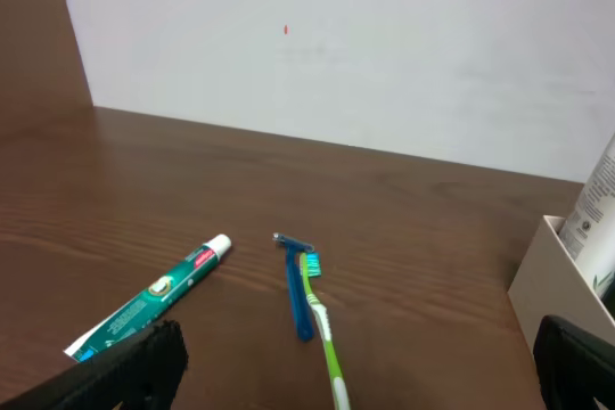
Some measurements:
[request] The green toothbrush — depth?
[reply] Measured from the camera, the green toothbrush is 0.358 m away.
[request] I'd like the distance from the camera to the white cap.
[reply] Looking through the camera, the white cap is about 0.345 m away.
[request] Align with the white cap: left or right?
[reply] The white cap is positioned to the gripper's left.
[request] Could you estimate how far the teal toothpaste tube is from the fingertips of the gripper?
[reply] The teal toothpaste tube lies roughly 0.247 m from the fingertips.
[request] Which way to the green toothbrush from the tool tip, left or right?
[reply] The green toothbrush lies to the gripper's left.
